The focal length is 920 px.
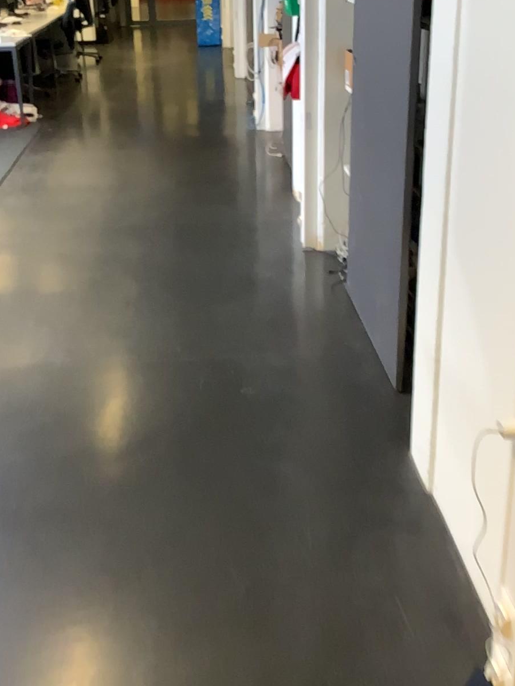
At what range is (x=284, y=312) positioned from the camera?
401 cm

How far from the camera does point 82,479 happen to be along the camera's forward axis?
2843 mm

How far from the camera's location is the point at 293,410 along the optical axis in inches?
127

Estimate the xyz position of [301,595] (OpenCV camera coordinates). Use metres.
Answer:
(0.11, 0.63, 2.34)

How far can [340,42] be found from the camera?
4.27 metres

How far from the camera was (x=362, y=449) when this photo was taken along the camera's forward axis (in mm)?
2977

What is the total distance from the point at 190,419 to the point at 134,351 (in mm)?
613

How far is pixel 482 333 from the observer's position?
2.17 meters

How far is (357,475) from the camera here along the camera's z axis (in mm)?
2839

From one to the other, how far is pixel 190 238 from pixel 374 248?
1754 mm

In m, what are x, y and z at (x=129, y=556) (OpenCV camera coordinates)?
(-0.34, 0.57, 2.50)

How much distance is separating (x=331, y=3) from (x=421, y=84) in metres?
1.69

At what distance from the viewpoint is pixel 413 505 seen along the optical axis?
8.80 feet

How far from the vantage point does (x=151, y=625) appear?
2.25m

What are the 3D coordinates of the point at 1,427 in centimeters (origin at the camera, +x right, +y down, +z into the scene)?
(-87, 29, 313)
